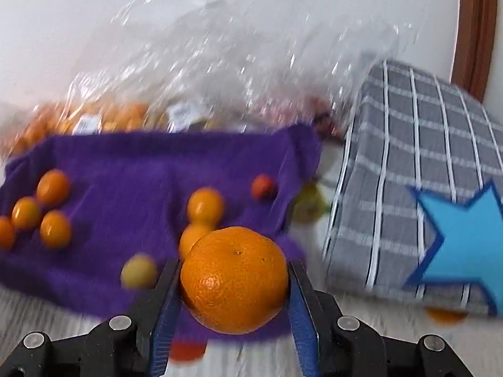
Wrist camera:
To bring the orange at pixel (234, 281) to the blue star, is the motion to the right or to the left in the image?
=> Right
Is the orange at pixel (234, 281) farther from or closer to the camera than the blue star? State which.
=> Closer
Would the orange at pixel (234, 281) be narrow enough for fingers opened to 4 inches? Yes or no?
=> Yes
